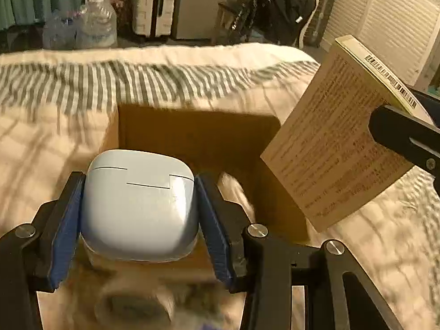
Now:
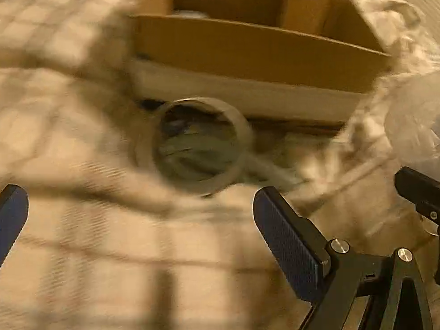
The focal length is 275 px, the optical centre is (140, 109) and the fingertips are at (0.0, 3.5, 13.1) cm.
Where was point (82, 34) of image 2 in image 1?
[39, 199]
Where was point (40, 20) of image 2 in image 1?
[1, 184]
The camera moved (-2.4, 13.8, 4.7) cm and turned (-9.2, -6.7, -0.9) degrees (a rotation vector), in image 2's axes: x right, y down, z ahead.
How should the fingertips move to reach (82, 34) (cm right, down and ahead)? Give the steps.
Same point in image 1: (39, 199)
Lens distortion: too large to triangulate
Estimated depth: about 28.8 cm
Right of the camera: about -6.4 cm
Down from the camera: about -8.2 cm
Offset = (right, down, depth) - fingertips = (-6.4, -8.2, 28.8) - (0.0, 3.5, 13.1) = (-6.4, -11.7, 15.7) cm
Is that point where the fingertips would close? no
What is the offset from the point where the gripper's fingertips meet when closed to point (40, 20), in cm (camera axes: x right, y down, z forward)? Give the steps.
Same point in image 1: (1, 184)
Lens distortion: too large to triangulate
Estimated depth: about 27.9 cm
Right of the camera: about -11.1 cm
Down from the camera: about -9.9 cm
Offset = (right, down, depth) - fingertips = (-11.1, -9.9, 27.9) - (0.0, 3.5, 13.1) = (-11.1, -13.4, 14.8) cm
Is that point where the fingertips would close? no
